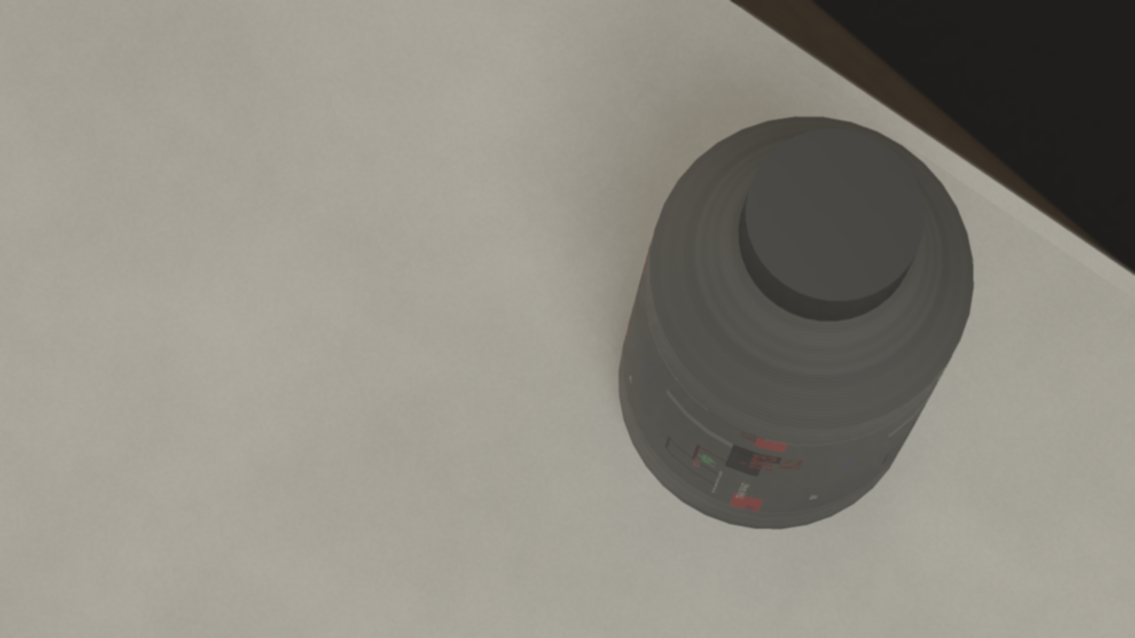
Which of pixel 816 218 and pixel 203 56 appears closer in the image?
pixel 816 218

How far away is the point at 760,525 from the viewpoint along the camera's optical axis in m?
0.86

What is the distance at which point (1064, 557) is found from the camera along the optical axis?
0.87m

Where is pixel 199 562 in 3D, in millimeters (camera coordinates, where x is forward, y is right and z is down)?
(857, -69, 46)

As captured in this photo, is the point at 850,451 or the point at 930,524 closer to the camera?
the point at 850,451

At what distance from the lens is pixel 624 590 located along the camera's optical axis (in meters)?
0.86

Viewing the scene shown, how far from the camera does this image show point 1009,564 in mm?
866

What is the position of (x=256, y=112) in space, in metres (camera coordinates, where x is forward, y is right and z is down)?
(0.881, -0.060, -0.040)

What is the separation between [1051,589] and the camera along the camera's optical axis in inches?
34.06

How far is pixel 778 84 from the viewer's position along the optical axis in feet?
2.91

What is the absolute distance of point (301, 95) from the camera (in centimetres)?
88.2

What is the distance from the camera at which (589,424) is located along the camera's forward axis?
0.87 m

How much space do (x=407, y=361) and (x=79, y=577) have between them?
74 mm

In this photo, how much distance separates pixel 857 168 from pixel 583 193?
12.5cm

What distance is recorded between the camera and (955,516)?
868 mm

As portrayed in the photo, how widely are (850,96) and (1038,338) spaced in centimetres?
6.0

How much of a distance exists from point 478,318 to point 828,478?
0.08 meters

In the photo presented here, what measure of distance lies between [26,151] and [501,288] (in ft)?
0.31

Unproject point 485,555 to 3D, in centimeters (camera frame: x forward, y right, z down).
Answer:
(86.1, -1.5, 4.4)

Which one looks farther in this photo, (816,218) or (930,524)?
(930,524)

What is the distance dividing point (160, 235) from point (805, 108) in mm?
127
